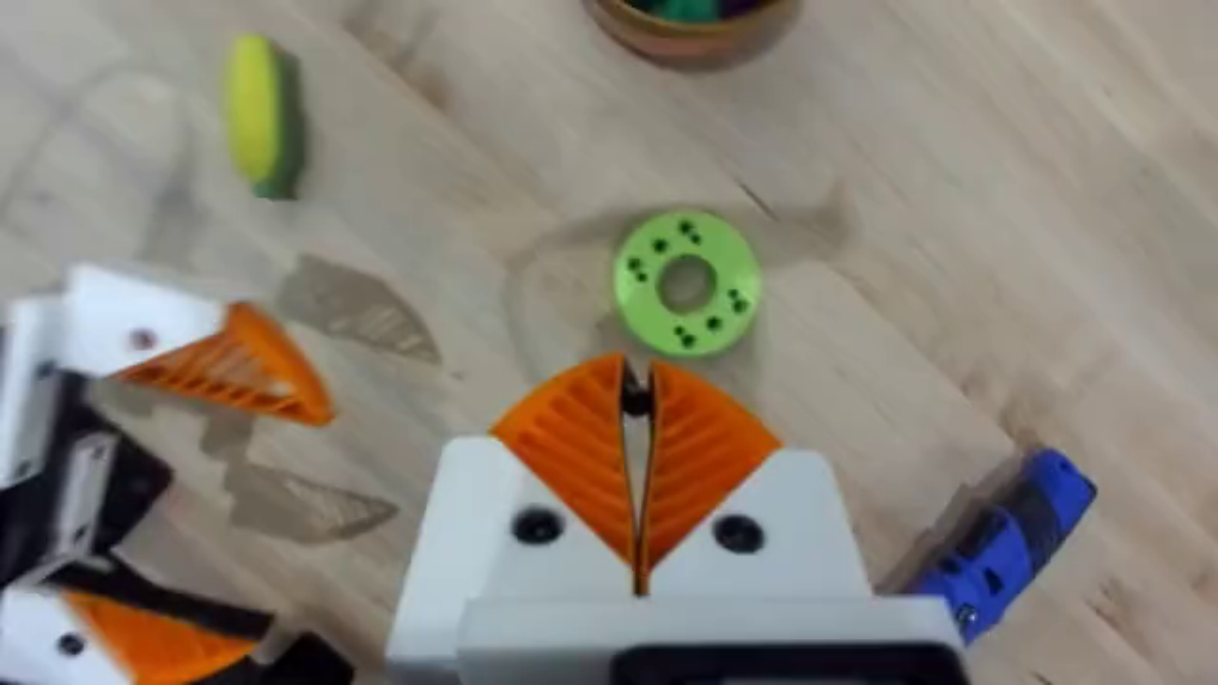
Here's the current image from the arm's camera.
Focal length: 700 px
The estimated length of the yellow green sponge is 9 centimetres.
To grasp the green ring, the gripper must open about 9 centimetres.
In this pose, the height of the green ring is 2 centimetres.
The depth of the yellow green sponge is 39 centimetres.
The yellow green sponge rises 3 centimetres from the table.
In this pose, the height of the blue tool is 4 centimetres.
